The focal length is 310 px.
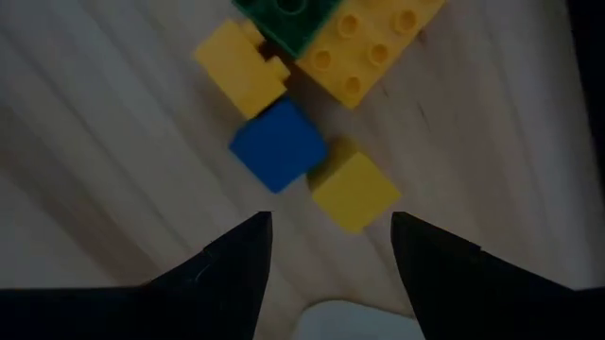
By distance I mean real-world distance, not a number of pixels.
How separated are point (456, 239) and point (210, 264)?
0.208ft

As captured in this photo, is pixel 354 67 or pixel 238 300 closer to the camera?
pixel 238 300

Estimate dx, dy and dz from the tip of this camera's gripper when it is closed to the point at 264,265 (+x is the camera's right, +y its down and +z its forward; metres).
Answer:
(-0.023, 0.010, -0.016)

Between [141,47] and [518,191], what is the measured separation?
8.22 inches

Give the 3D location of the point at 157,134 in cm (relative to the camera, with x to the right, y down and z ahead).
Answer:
(-7.4, -1.8, 15.1)

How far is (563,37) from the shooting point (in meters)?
0.144

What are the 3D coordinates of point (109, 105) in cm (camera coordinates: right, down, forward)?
(-9.4, -3.2, 14.5)

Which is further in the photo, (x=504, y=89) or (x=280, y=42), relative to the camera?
(x=504, y=89)

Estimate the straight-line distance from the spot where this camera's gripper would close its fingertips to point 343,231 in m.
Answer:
0.070

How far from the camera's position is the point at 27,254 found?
172 millimetres

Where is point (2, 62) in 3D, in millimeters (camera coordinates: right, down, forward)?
(-136, -49, 137)

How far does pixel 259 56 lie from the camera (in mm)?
112

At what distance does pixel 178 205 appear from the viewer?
6.51 inches

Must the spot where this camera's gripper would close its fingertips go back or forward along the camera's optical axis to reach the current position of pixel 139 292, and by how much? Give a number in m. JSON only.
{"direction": "back", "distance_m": 0.073}

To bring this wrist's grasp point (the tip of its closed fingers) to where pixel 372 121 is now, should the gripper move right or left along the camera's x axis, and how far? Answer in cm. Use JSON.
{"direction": "right", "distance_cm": 2.3}

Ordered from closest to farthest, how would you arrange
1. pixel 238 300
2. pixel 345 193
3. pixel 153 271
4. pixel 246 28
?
pixel 238 300
pixel 246 28
pixel 345 193
pixel 153 271

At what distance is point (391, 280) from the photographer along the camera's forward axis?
0.190 m

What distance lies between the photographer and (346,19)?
0.116 metres

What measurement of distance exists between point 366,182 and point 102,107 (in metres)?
0.129

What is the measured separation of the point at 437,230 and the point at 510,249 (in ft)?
0.443

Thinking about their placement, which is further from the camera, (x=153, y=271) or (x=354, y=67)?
(x=153, y=271)

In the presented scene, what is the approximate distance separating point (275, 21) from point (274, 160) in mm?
53

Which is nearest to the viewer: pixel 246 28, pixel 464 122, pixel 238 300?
pixel 238 300

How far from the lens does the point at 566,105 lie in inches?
6.14

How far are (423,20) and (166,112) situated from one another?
4.76 inches

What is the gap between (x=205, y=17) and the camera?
0.440ft

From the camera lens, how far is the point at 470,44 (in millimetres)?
143
